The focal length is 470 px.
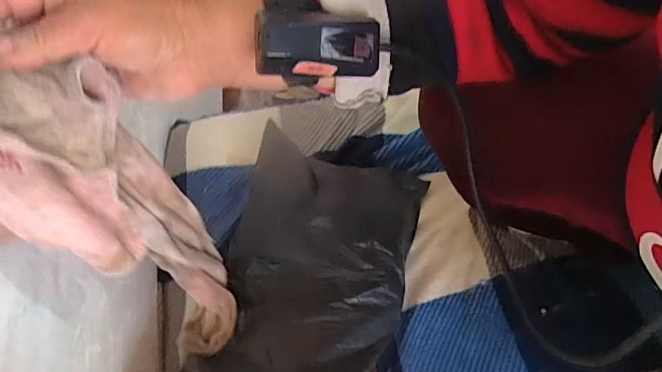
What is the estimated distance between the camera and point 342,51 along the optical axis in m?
0.255

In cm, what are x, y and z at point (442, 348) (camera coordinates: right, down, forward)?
(13.1, 19.0, 54.5)

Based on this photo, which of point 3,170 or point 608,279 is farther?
point 608,279

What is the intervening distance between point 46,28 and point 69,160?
0.236ft

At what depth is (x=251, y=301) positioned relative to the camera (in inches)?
20.15

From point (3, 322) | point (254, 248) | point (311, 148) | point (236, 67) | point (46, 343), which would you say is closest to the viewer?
point (236, 67)

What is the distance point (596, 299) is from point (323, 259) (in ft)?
1.078

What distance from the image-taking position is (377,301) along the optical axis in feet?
1.654

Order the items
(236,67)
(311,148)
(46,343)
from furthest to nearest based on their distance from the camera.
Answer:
(311,148), (46,343), (236,67)

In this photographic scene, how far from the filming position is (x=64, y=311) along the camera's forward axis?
16.39 inches

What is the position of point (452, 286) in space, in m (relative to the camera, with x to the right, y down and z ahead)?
(0.150, 0.124, 0.575)

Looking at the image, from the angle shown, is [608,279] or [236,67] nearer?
[236,67]

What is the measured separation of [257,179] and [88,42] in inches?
11.78

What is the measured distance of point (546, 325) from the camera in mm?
540

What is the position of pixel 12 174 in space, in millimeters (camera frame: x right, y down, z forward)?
(-178, -7, 263)

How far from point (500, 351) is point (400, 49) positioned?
0.407m

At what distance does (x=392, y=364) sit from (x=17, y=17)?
47.0cm

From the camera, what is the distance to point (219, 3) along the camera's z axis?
0.886 ft

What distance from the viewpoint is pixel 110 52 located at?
0.837 ft

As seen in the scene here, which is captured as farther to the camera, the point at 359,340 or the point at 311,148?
the point at 311,148

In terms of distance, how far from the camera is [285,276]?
525 millimetres

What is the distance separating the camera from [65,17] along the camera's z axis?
0.246 meters

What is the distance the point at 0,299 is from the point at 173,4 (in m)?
0.258
